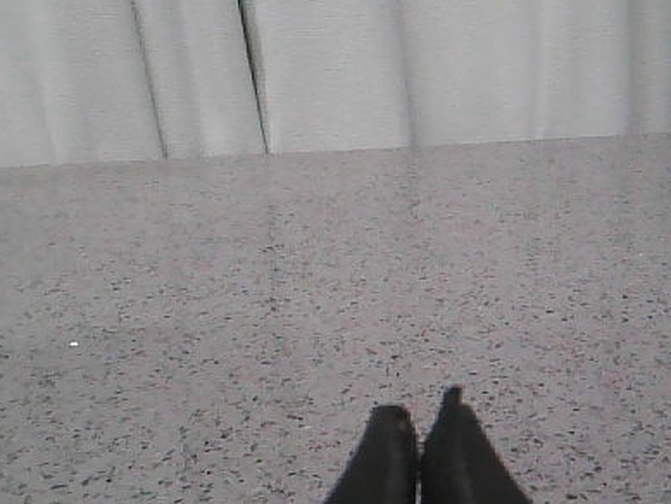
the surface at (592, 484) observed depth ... 253 mm
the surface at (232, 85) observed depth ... 589 mm
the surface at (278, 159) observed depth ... 597 mm
